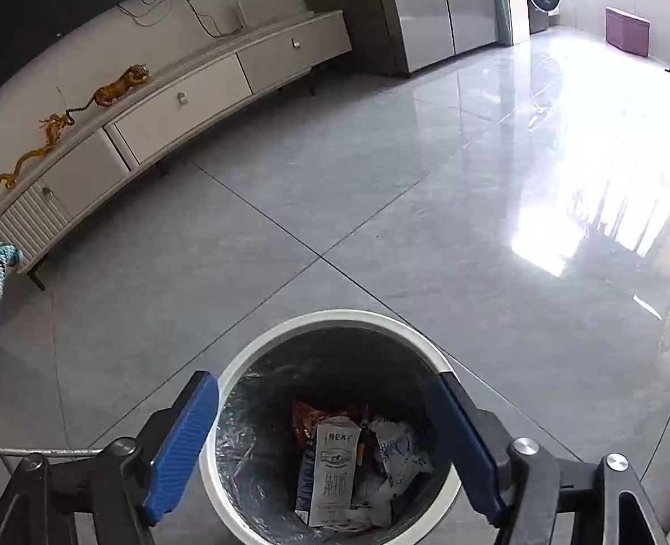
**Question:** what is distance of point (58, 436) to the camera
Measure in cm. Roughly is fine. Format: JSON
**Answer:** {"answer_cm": 60}

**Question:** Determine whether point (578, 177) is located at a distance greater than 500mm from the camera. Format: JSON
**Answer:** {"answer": true}

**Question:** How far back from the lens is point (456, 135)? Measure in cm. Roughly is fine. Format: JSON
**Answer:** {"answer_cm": 102}

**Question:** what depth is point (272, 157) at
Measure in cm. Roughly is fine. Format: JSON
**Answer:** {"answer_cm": 117}

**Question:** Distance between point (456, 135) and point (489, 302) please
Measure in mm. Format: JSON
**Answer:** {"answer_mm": 655}

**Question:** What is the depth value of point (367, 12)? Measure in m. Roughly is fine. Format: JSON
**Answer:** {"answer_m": 1.26}

